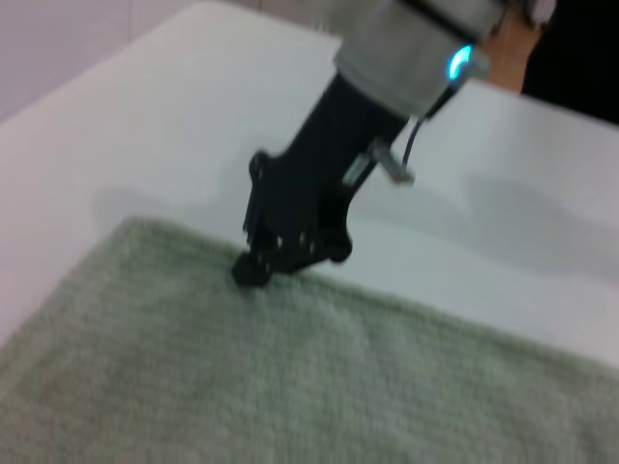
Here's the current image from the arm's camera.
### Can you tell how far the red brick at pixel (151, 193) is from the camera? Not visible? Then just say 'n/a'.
n/a

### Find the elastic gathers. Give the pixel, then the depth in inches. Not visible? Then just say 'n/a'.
n/a

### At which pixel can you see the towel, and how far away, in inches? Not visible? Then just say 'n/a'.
(291, 388), 12.7in

